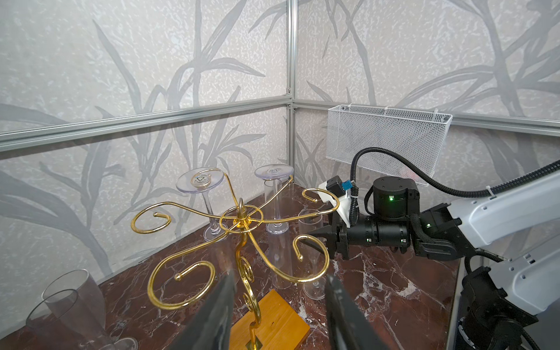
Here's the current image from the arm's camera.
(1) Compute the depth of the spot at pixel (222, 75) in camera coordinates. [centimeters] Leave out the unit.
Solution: 68.4
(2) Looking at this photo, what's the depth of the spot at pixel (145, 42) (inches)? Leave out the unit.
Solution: 20.1
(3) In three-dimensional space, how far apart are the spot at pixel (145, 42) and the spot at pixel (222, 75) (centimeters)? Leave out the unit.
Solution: 22.9
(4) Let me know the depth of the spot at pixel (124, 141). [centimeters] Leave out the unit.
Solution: 53.5
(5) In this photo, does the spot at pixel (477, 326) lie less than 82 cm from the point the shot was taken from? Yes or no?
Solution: yes
